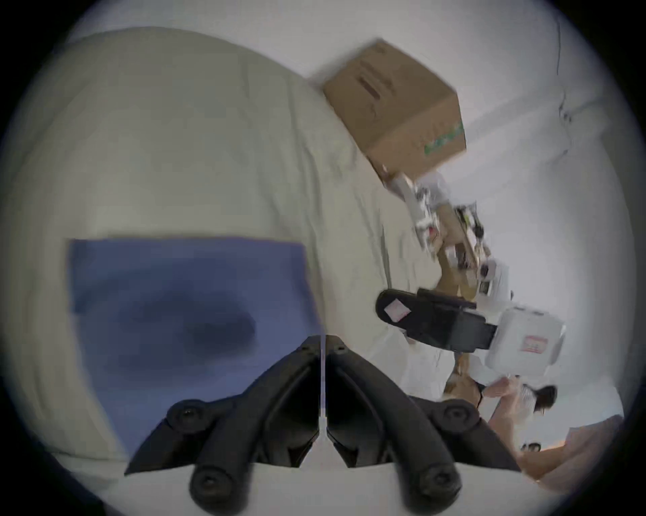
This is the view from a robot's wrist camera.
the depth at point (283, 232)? 0.241 m
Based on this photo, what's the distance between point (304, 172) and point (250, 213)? 0.164 m
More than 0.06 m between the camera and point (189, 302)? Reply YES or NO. YES
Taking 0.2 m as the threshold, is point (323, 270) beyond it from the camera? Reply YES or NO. YES
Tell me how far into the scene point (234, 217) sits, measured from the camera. 0.196 m
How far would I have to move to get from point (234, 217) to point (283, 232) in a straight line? 0.068 m
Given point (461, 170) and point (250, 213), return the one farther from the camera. point (461, 170)
